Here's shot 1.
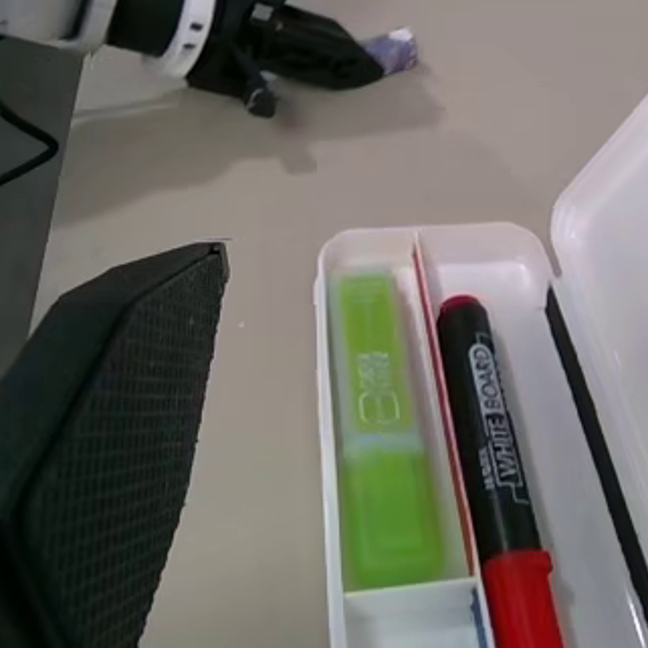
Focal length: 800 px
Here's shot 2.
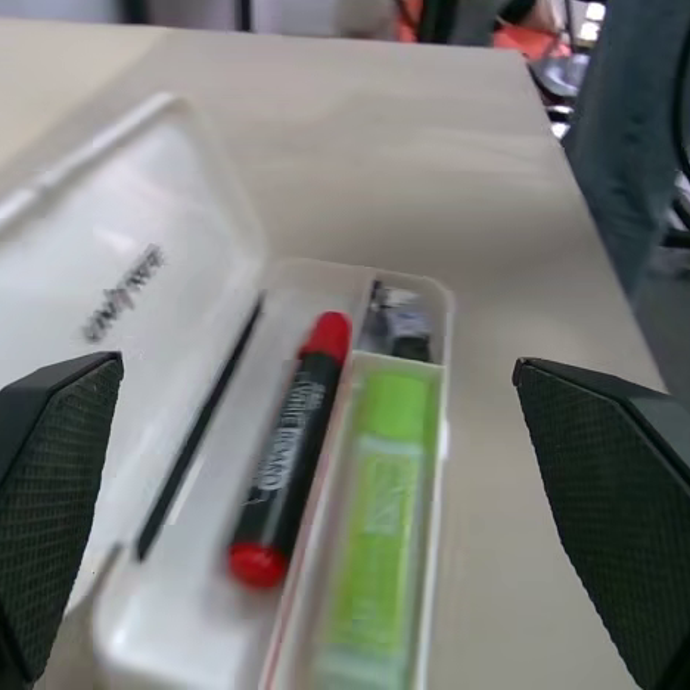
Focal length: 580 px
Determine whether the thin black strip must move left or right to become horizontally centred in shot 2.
Right
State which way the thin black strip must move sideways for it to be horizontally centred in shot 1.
Left
